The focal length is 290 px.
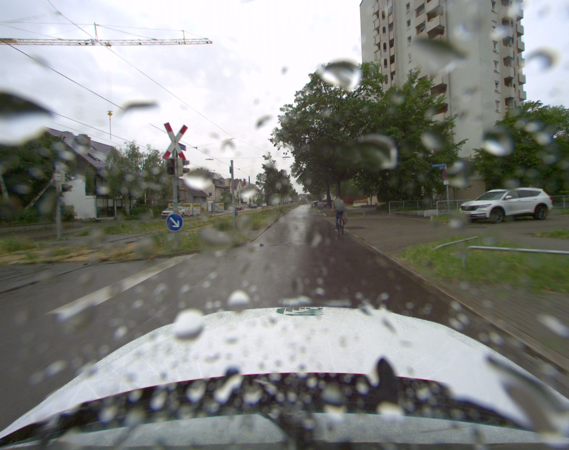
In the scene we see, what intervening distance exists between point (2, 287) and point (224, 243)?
5240 mm

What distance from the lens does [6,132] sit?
20.6 m

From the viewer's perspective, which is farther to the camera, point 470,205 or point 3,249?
point 470,205

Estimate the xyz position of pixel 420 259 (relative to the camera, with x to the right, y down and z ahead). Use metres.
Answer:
(3.07, 0.75, 6.37)

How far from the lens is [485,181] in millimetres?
34433

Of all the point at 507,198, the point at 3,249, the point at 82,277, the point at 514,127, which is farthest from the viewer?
the point at 514,127

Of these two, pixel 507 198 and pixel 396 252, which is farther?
pixel 507 198

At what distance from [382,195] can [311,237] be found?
71.7ft

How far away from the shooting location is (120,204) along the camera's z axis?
40.8 meters

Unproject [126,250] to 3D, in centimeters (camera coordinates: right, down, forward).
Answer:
(-532, 82, 1003)

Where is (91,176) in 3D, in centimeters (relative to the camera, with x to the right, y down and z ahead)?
(-1686, -430, 2552)

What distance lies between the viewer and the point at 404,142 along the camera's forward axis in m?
24.1

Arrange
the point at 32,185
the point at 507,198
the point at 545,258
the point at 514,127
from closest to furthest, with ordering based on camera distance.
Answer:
the point at 545,258 < the point at 507,198 < the point at 32,185 < the point at 514,127

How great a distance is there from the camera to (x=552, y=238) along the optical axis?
29.0 feet

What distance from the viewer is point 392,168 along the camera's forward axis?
2920cm

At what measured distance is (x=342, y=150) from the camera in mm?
25531

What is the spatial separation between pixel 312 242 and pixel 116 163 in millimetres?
31654

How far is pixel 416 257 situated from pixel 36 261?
416 inches

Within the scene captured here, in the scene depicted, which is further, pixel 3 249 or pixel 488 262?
pixel 3 249

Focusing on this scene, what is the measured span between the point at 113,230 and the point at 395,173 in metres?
24.2

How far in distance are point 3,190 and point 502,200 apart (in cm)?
3263

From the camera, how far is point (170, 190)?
154 ft

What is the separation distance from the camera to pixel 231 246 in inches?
396
